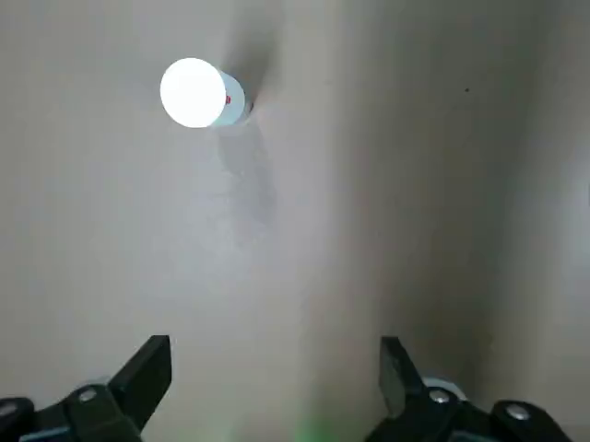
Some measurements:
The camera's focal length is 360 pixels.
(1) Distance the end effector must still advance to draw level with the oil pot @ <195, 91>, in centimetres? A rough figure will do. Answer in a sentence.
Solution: The axial distance from the jaws to the oil pot @ <195, 91> is 18 centimetres.
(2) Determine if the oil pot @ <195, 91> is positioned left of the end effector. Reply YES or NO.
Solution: YES.
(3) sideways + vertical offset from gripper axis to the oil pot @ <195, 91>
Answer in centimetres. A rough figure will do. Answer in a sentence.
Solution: In gripper coordinates, pointing the fingers straight at the oil pot @ <195, 91> calls for a shift of 8 centimetres left and 15 centimetres up.
